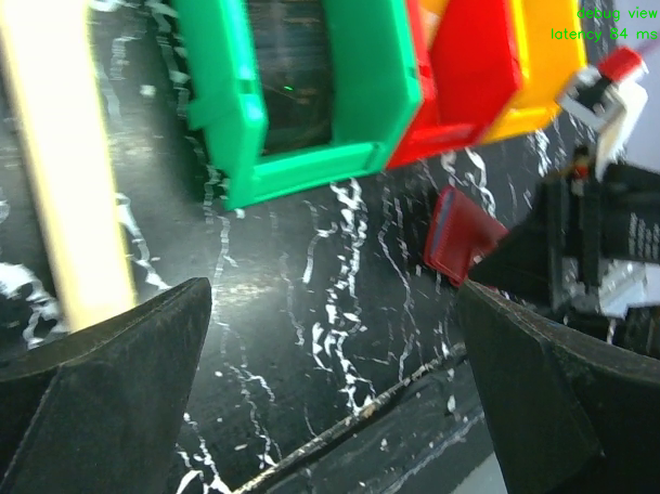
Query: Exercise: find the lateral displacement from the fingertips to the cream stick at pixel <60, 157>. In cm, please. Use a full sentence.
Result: The off-center distance of the cream stick at pixel <60, 157> from the gripper centerline is 12.4 cm left.
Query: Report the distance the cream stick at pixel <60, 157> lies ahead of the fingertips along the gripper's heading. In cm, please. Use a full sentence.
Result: To be level with the cream stick at pixel <60, 157>, the gripper must still advance 6.7 cm.
